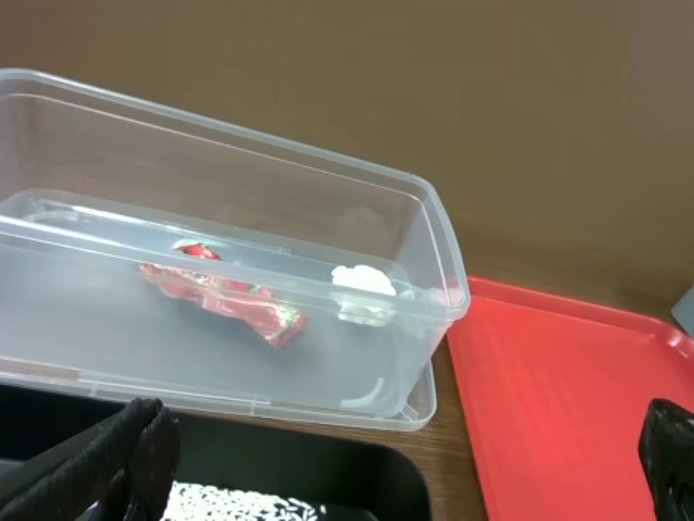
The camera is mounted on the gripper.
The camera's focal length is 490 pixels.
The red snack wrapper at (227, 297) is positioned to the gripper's left.
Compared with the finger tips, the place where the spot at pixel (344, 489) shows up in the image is lower.
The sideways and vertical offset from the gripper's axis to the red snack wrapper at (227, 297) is 8.8 centimeters to the left and 5.0 centimeters down.
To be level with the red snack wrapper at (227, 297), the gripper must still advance 13.0 centimeters.
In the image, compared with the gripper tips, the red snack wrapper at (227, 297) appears higher.
